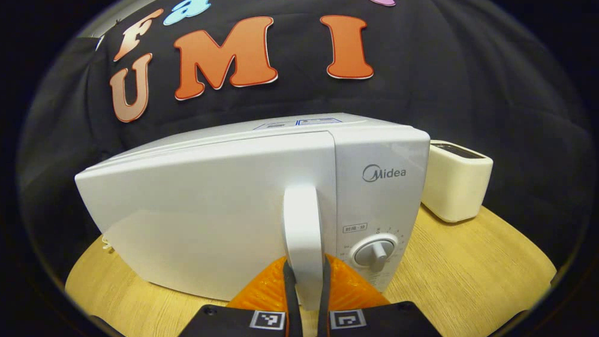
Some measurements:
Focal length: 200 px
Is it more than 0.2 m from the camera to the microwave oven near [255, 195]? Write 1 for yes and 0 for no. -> 0
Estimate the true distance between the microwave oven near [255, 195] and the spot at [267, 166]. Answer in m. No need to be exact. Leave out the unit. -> 0.02
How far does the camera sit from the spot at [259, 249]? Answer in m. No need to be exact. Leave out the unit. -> 0.13
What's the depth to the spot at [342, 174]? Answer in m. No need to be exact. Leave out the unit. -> 0.11
